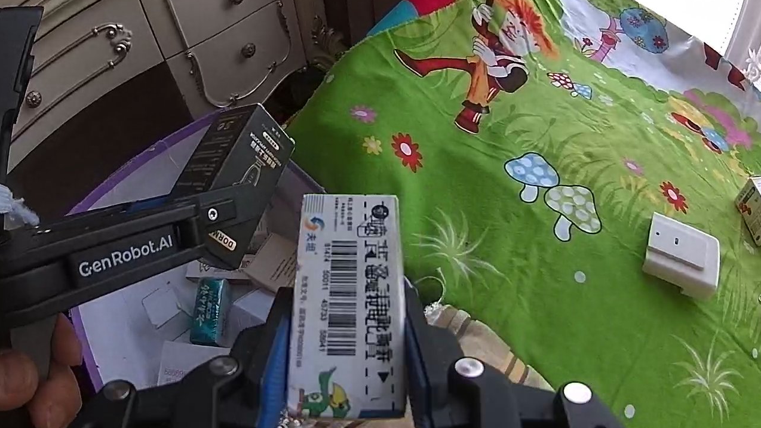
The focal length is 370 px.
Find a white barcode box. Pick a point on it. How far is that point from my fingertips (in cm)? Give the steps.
Where the fingertips would meet: pixel (351, 301), depth ≈ 12.9 cm
White barcode box: pixel (348, 301), depth ≈ 10.3 cm
Forward = object depth - fingertip depth = 10.3 - 12.9 = -2.6 cm
Right of the fingertips ≈ -0.1 cm
Down from the fingertips ≈ -0.7 cm
Distance = sqrt(forward^2 + right^2 + down^2) = sqrt((-2.6)^2 + (-0.1)^2 + (-0.7)^2) = 2.7 cm
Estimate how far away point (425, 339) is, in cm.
9.0
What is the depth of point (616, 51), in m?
0.423
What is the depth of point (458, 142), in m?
0.324
